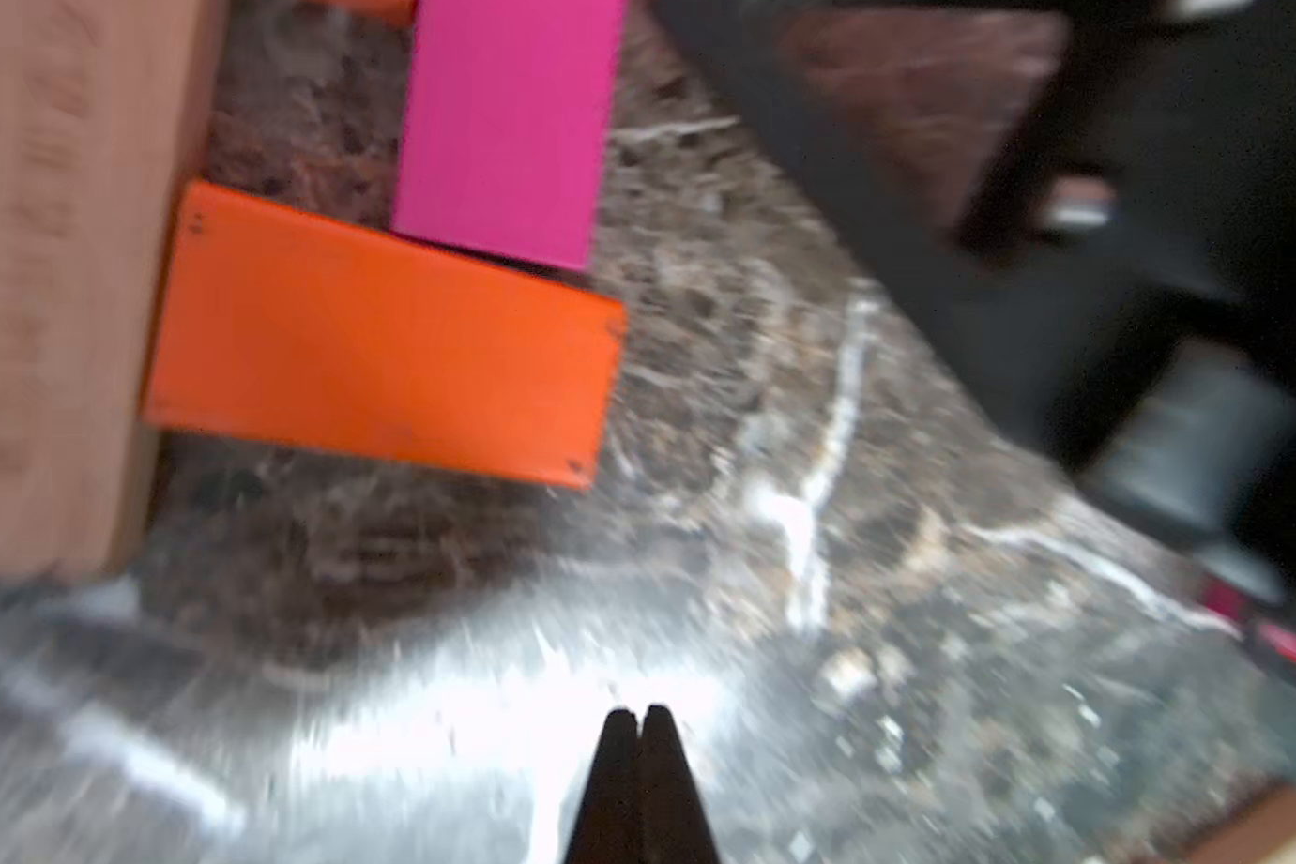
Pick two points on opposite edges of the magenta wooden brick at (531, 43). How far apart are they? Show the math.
True span ≈ 2.9 cm
Endpoints: (415, 27), (618, 55)
Apparent span = √((618 − 415)² + (55 − 27)²) = 205 px
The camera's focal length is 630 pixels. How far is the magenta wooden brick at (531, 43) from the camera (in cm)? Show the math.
Depth = focal length × true span / apparent span = 630 × 2.9 / 205 = 8.9 cm
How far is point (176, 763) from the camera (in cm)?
9.7
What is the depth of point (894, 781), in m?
0.161
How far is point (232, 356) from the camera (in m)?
0.081
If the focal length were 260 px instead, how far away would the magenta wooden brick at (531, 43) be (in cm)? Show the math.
Depth = focal length × true span / apparent span = 260 × 2.9 / 205 = 3.7 cm
